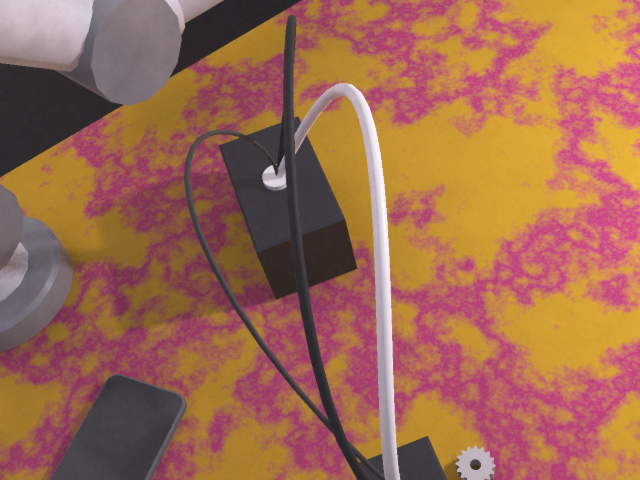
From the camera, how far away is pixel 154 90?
0.754m

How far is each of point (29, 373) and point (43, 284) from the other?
7.9 centimetres

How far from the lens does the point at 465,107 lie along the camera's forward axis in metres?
0.782

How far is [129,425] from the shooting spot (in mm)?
636

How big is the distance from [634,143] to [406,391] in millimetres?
320

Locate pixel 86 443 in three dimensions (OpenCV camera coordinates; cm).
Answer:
(-18.8, 16.4, 63.4)

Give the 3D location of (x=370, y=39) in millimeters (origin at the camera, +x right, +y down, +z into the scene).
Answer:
(56, -220, 863)

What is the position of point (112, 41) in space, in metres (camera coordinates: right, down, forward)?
(-0.182, -0.174, 0.688)

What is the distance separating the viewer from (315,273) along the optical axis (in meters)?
0.678

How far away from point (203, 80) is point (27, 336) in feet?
1.113

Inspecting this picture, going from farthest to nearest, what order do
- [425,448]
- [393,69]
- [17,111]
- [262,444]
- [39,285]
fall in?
[17,111], [393,69], [39,285], [262,444], [425,448]

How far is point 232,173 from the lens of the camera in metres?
0.679

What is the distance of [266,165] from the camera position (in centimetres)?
67.8

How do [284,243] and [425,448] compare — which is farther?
[284,243]

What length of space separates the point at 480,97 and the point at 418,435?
35.7cm

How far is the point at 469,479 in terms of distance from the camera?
22.14 inches

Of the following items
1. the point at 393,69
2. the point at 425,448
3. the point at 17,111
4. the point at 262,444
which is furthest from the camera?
the point at 17,111

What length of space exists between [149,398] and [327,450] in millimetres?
156

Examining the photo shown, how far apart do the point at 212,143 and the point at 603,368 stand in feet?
1.437

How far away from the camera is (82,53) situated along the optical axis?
0.686 metres

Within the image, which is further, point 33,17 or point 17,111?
point 17,111

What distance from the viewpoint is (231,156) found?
2.266 feet
